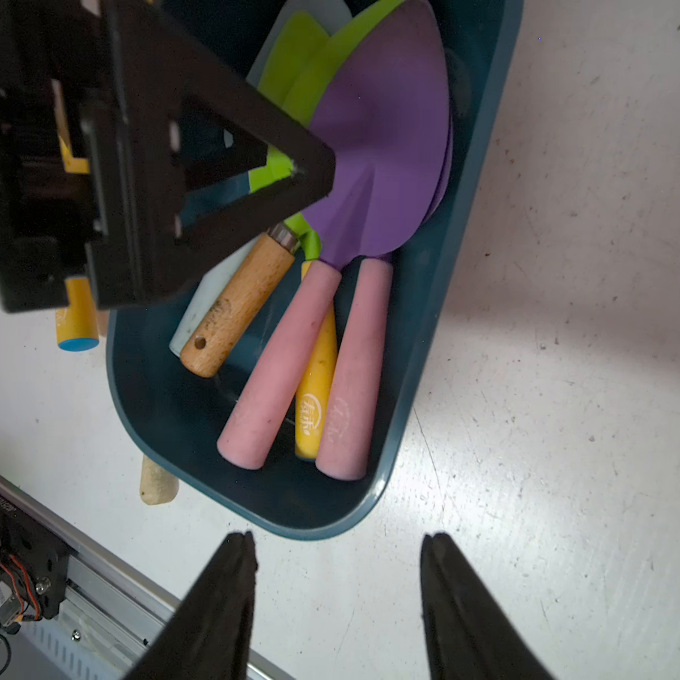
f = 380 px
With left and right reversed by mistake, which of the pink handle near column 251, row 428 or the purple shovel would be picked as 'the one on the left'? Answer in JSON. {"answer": "the purple shovel"}
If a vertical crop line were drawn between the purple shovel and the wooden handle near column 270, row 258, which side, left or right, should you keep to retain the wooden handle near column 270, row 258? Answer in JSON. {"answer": "left"}
